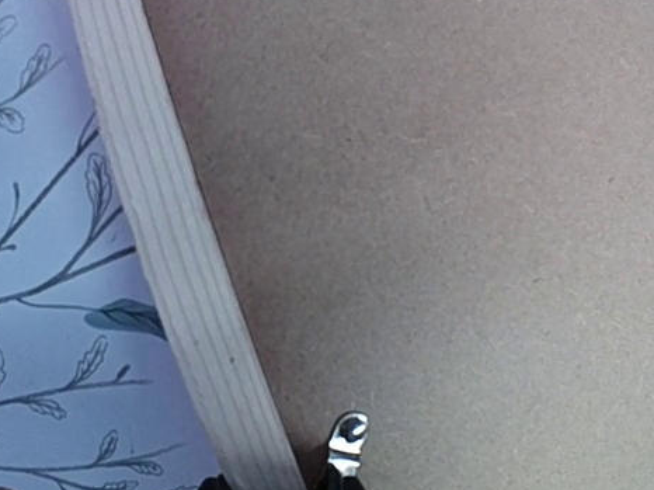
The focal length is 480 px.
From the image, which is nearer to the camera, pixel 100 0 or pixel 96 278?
pixel 100 0

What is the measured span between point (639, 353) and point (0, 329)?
17.1 centimetres

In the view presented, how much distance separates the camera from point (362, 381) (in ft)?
0.323

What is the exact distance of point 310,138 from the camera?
95mm

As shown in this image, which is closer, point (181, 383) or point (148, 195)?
point (148, 195)

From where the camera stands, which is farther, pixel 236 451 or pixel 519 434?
pixel 519 434

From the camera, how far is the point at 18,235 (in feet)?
0.301

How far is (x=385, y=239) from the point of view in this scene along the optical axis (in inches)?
3.90

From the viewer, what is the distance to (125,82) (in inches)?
3.03

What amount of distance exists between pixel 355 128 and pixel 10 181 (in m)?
0.078

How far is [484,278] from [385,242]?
0.026 metres

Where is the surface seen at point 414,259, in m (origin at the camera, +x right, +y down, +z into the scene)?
(0.019, 0.003, 0.101)

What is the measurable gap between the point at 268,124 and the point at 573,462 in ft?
0.396

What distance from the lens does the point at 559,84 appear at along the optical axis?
0.363 ft

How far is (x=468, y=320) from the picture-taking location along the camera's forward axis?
0.104 meters

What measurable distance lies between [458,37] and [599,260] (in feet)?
0.223

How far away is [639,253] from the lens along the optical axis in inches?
4.68

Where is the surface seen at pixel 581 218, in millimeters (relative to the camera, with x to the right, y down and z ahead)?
(66, -7, 113)

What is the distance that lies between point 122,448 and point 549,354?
10.6cm

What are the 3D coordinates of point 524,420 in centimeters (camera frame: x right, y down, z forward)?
(5.1, 4.4, 10.9)

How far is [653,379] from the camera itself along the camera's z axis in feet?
0.403
